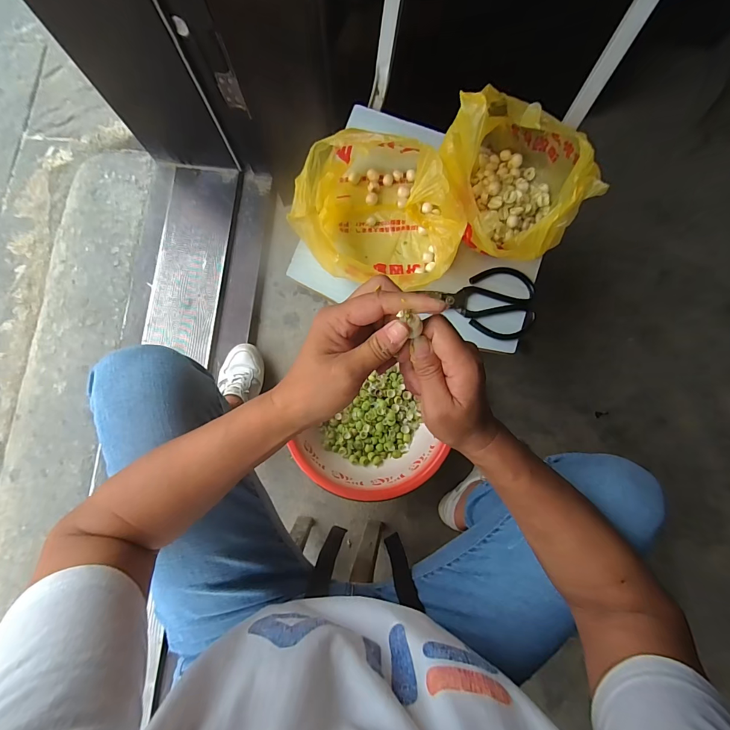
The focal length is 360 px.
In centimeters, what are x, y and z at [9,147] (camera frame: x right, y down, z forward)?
(-101.5, -62.2, 101.4)

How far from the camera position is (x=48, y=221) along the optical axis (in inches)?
38.00

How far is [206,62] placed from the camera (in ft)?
2.015

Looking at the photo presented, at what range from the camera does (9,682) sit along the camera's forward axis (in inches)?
6.78

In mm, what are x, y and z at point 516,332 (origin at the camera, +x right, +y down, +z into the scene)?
(212, -45, 497)

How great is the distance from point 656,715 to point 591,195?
418 mm

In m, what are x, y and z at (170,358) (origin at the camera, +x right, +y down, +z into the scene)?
(-0.193, -0.006, 0.353)

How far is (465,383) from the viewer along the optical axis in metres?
0.255

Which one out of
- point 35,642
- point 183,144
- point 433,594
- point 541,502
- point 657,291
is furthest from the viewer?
point 657,291

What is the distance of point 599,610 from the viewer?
28.8cm

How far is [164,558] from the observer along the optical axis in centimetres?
35.3

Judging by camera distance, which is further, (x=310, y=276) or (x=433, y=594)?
(x=310, y=276)

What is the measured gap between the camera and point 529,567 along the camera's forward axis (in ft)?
1.222

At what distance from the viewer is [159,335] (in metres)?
0.830

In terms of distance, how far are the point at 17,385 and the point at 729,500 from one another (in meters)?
1.812

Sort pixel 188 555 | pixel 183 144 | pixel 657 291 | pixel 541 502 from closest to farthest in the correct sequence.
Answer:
pixel 541 502, pixel 188 555, pixel 183 144, pixel 657 291

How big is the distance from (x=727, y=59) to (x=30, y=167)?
1932 millimetres

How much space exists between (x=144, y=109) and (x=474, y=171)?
0.749 metres

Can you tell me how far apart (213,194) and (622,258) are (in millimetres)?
1079

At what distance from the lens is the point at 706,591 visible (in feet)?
2.748

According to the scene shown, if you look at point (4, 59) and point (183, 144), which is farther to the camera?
point (4, 59)

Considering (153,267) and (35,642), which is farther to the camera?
(153,267)

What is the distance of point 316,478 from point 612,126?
1160 mm
